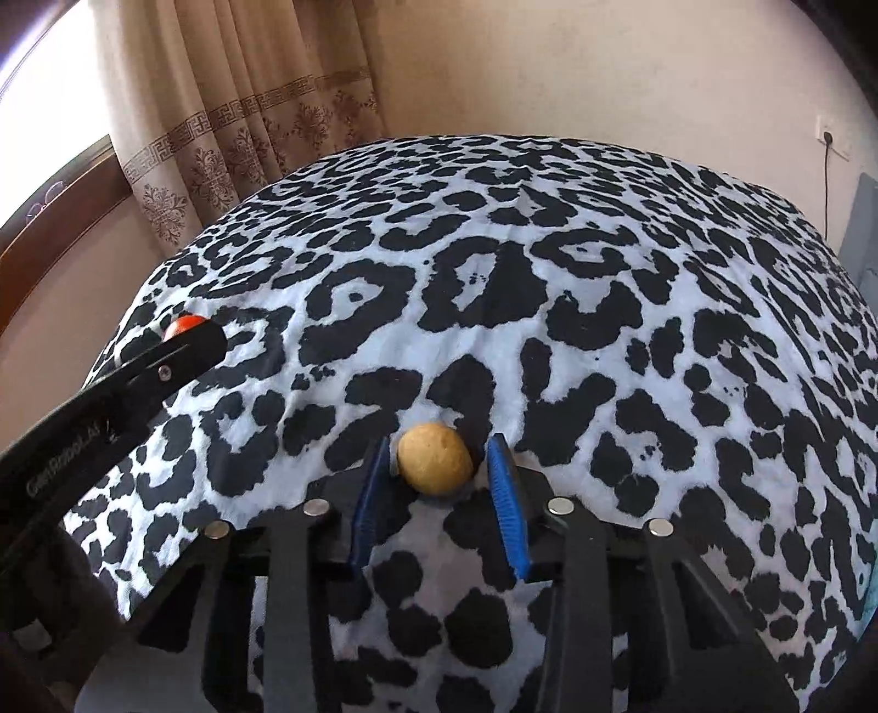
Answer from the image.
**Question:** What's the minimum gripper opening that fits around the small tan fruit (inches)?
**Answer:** ~1.0 inches

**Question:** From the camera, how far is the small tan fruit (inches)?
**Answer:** ~4.3 inches

